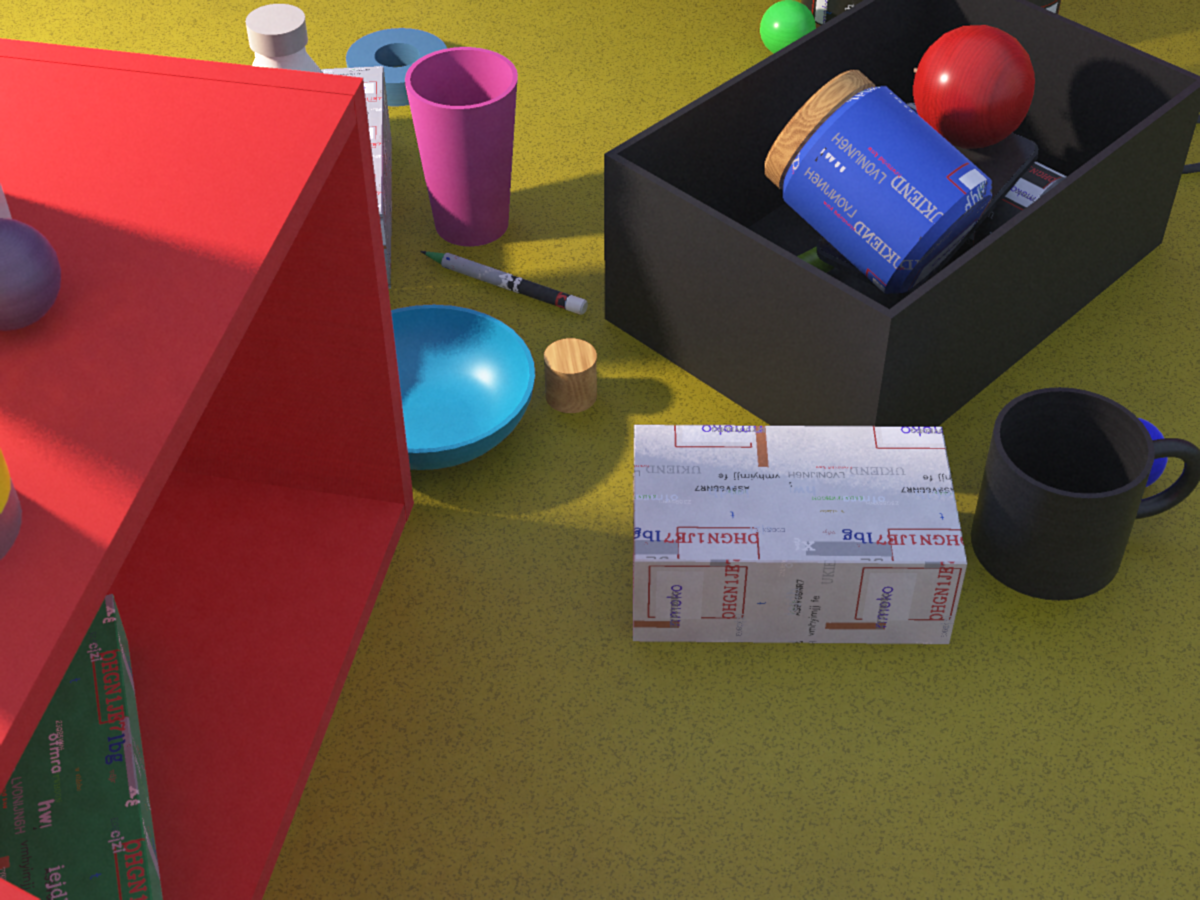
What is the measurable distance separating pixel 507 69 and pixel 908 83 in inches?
11.29

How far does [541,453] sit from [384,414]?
12.0cm

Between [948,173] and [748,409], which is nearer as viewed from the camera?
[948,173]

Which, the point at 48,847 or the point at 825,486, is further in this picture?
the point at 825,486

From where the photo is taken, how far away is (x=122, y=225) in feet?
2.15

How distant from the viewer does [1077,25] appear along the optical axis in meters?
1.03

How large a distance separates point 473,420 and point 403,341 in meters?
0.07

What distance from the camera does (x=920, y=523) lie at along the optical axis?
0.82m

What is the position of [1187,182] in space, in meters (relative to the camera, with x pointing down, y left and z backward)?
(-0.177, -0.388, -1.118)

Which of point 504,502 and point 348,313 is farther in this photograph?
point 504,502

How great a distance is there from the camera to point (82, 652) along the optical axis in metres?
0.78

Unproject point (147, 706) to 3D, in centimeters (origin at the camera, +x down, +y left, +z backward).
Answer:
(12.2, 21.5, -80.3)

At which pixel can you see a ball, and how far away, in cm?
(785, 24), 119.9 cm

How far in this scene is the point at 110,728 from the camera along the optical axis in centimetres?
74.9

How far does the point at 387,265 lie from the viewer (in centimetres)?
103.0

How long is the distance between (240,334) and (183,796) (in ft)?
0.82

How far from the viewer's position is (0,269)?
583mm

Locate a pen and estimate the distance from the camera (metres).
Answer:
(509, 282), 1.036 metres

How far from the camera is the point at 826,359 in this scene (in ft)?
2.92
